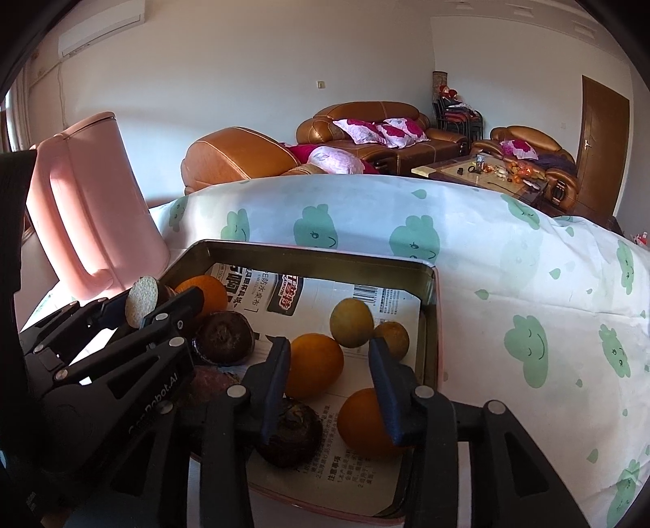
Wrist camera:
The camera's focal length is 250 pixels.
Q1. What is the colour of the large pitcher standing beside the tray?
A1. Light pink

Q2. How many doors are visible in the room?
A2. One door

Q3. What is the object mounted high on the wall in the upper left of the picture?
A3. It is a white wall-mounted air conditioner.

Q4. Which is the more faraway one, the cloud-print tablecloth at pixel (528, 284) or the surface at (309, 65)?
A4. the surface at (309, 65)

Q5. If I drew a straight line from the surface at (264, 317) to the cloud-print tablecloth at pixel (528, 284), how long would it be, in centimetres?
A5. around 23.7cm

